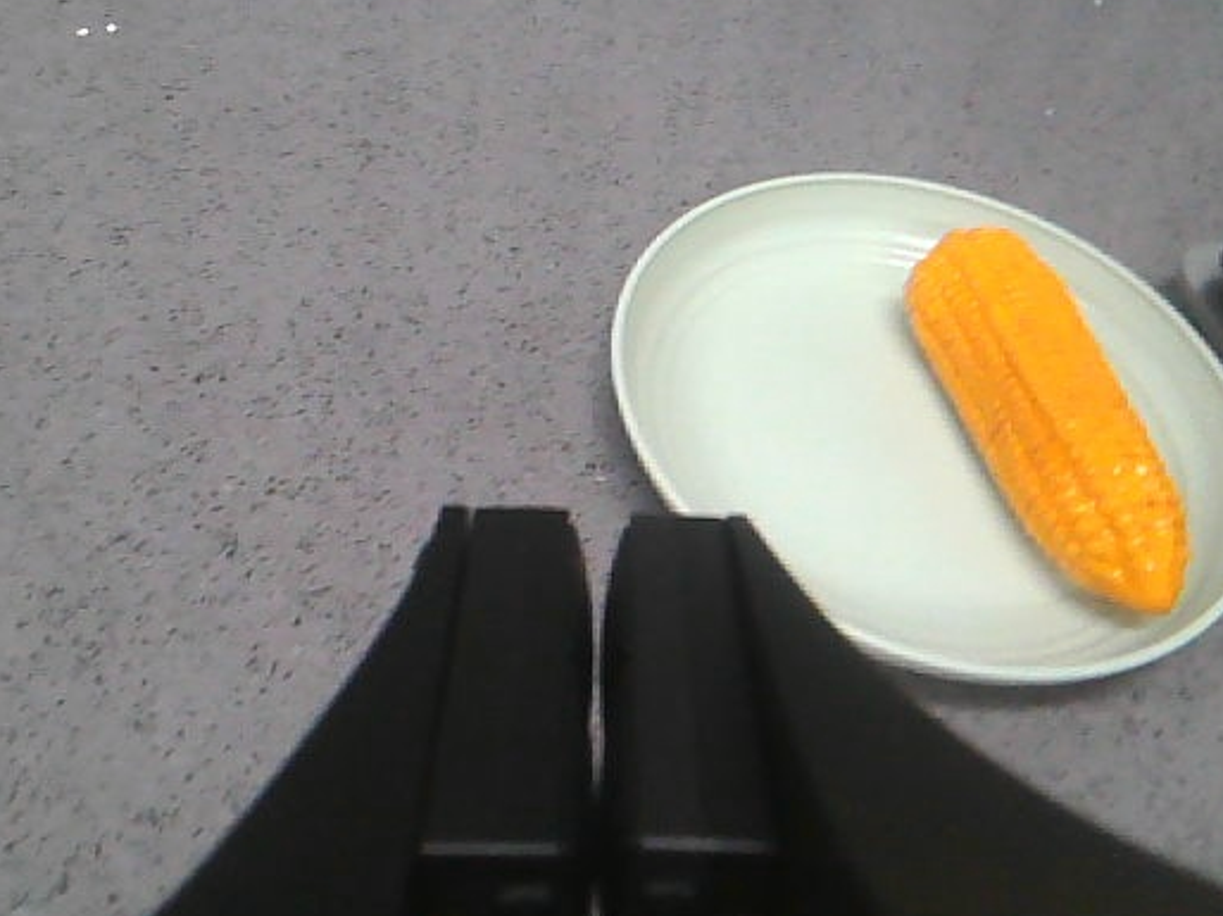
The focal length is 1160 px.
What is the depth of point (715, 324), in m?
0.394
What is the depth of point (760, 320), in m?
0.399
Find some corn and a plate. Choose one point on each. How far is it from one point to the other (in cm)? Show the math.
Corn: pixel (1040, 403), depth ~ 33.8 cm
Plate: pixel (781, 403), depth ~ 37.6 cm
Difference in the image plane ~ 6.9 cm
Depth difference = 37.6 - 33.8 = 3.8 cm
Total distance = sqrt(difference in the image plane**2 + depth difference**2) = sqrt(6.9**2 + 3.8**2) = 7.9 cm
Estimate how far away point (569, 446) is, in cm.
35.6
